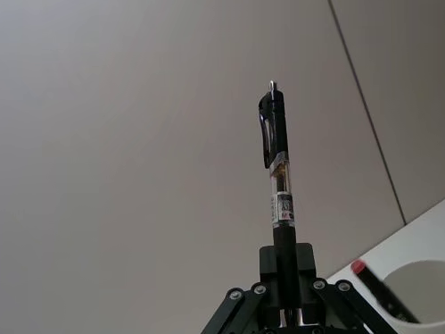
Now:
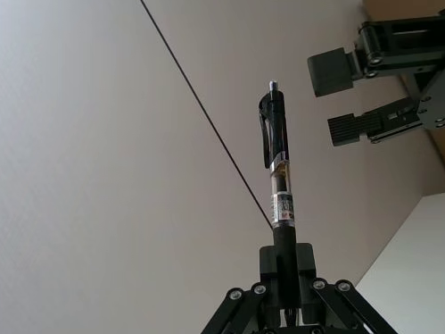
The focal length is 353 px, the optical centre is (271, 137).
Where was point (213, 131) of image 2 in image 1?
[332, 17]
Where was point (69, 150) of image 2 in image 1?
[200, 13]
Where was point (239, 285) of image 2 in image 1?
[331, 168]
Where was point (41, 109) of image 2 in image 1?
out of view
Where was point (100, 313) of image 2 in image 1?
[214, 160]
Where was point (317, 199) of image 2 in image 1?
[423, 107]
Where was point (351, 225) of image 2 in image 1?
out of view
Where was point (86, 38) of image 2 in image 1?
out of view
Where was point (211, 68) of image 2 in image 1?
out of view
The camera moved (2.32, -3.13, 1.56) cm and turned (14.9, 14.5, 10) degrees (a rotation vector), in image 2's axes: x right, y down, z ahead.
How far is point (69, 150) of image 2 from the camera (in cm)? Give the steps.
Same point in image 1: (200, 13)
Lens distortion: small
Corrected for the turn = (200, 13) rotated by (-14.9, -14.5, -10) degrees = (92, 125)
Parallax in y = 125 - 150 = -25 px
Pixels from centre = 125 - 137 = -12 px
Depth = (focal length * move down - pixels from centre * move ahead) / parallax = (353 * (-3.13) - (-12) * 1.56) / (-25) = (-1104.89 - (-18.72)) / (-25) = -1086.17 / (-25) = 43.4 cm
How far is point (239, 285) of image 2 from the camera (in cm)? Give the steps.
Same point in image 1: (331, 168)
Lens distortion: small
Corrected for the turn = (331, 168) rotated by (-14.9, -14.5, -10) degrees = (255, 260)
Parallax in y = 260 - 285 = -25 px
Pixels from centre = 260 - 137 = 123 px
Depth = (focal length * move down - pixels from centre * move ahead) / parallax = (353 * (-3.13) - 123 * 1.56) / (-25) = (-1104.89 - 191.88) / (-25) = -1296.77 / (-25) = 51.9 cm
